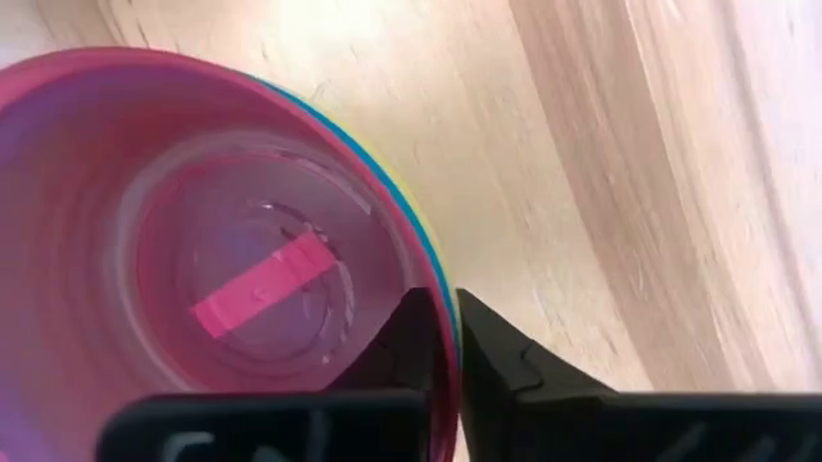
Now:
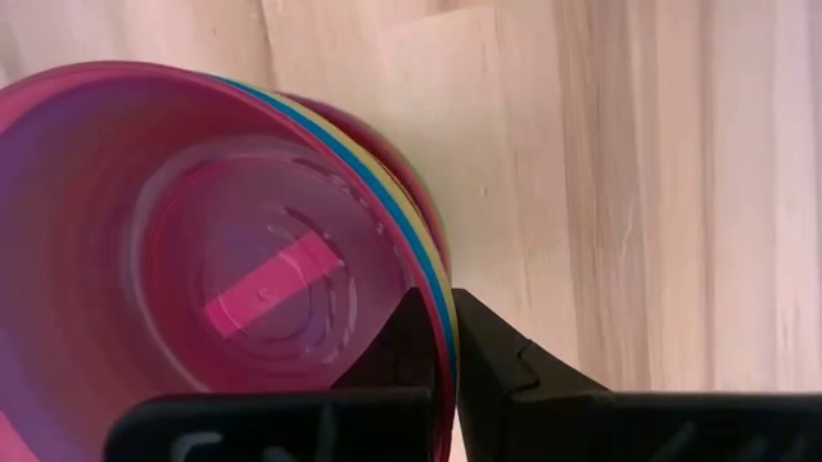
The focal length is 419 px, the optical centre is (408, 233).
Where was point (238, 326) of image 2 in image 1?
moved
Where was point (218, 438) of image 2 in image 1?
on the gripper
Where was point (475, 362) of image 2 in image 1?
on the gripper
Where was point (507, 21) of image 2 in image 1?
out of view
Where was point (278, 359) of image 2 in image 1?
moved
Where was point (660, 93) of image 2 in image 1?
out of view
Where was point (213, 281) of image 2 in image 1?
moved
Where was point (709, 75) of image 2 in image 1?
out of view
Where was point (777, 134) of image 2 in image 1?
out of view
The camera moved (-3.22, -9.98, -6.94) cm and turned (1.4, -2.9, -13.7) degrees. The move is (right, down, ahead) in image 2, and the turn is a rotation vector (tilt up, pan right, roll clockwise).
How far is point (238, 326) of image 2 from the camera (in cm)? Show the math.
Match in image 1: it moved, so can't triangulate
Depth by eye ~ 14.2 cm
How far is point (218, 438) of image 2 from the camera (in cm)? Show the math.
Match in image 1: it moves with the camera, so can't triangulate
Depth by eye ~ 3.6 cm
